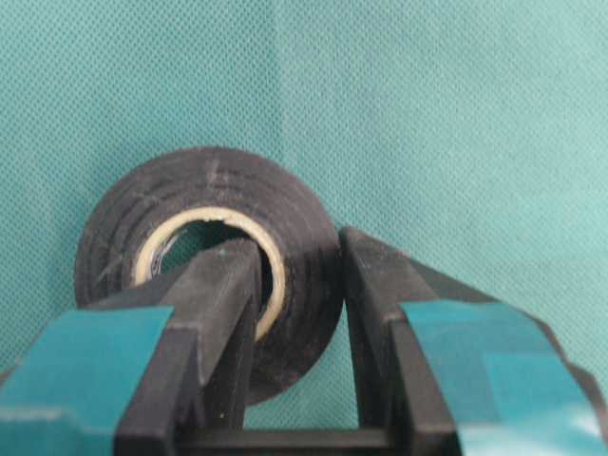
Camera distance of point (277, 301) in centimetres? Answer in a sentence.
From the viewpoint of this photo, point (277, 301) is 15.2 centimeters away.

Depth estimate for point (427, 236), please. Use centimetres. Answer in a sentence.
The camera sees point (427, 236) at a depth of 15.7 centimeters.

Say the depth of point (465, 418). Use centimetres. Answer in a sentence.
Point (465, 418) lies at roughly 6.5 centimeters from the camera.

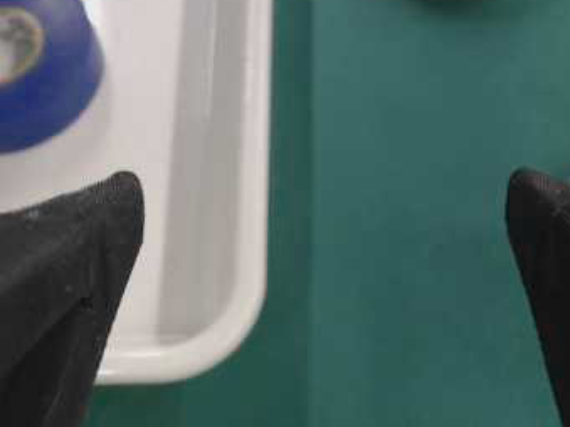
Camera distance of point (293, 259) in centimetres? Answer in a sentence.
From the viewpoint of this photo, point (293, 259) is 38.4 centimeters away.

Depth estimate for point (10, 231), please. Use centimetres. Answer in a sentence.
The camera sees point (10, 231) at a depth of 11.2 centimeters.

Say the depth of point (443, 195). Use centimetres. Answer in a sentence.
Point (443, 195) lies at roughly 39.1 centimeters from the camera.

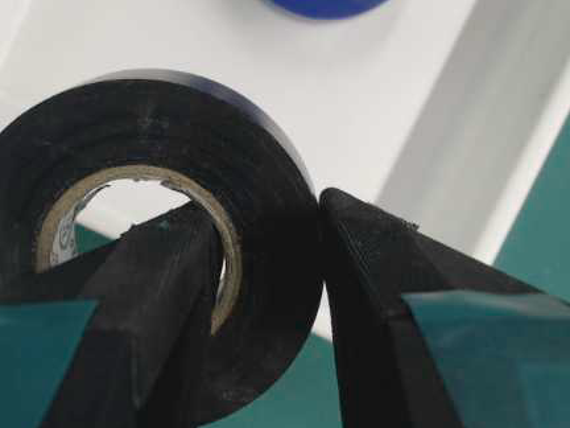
Camera distance of point (209, 54) in centimetres? Answer in a sentence.
From the viewpoint of this photo, point (209, 54) is 33.3 centimeters away.

Depth estimate for point (400, 242), please. Use centimetres. Answer in a sentence.
The camera sees point (400, 242) at a depth of 11.6 centimeters.

Say the depth of point (301, 276). Use centimetres. Answer in a sentence.
Point (301, 276) lies at roughly 15.4 centimeters from the camera.

